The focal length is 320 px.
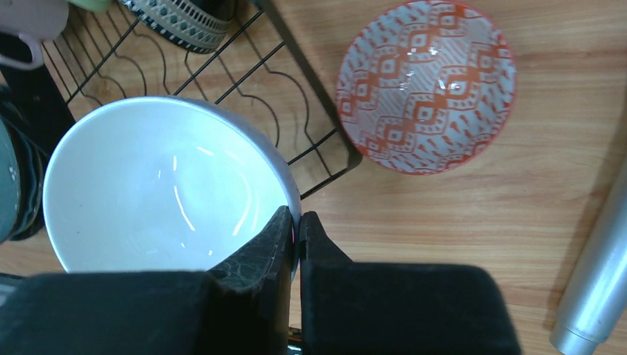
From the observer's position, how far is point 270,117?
301 mm

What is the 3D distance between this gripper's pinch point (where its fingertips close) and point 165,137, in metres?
0.078

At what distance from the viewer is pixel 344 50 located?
284 millimetres

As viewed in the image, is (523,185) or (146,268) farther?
(523,185)

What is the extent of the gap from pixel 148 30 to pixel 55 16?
11.8 cm

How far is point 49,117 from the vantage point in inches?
13.91

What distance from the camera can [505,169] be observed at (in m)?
0.252

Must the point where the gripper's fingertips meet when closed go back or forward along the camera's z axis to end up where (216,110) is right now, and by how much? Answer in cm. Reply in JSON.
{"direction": "back", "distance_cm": 2.3}

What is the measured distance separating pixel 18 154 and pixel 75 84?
10.9cm

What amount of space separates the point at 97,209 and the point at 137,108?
63mm

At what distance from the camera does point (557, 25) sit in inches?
9.01

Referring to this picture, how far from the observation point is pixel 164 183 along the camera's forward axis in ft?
0.576

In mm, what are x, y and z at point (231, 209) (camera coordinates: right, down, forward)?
(-45, 19, 180)

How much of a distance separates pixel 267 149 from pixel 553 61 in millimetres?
235

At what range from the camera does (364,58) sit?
0.799 feet

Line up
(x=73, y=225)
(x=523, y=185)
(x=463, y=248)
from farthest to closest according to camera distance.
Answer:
(x=463, y=248), (x=523, y=185), (x=73, y=225)

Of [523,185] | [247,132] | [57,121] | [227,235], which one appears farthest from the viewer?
[57,121]

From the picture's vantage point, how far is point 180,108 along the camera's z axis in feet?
0.443

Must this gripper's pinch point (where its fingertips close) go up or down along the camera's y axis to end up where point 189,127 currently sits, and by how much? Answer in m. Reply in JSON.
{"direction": "up", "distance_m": 0.042}

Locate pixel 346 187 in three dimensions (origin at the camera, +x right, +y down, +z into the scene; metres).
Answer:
(0.034, 0.011, 0.299)

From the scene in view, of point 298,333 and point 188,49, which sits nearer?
point 298,333

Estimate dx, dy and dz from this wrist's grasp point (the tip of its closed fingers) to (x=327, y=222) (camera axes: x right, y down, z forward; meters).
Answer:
(0.022, 0.028, 0.162)

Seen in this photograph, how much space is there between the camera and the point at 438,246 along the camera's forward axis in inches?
10.93

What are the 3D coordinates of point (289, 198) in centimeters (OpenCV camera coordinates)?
(-0.8, 0.9, 12.8)

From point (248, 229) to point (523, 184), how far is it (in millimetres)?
217

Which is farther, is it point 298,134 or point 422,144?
point 298,134

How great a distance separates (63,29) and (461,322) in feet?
1.623
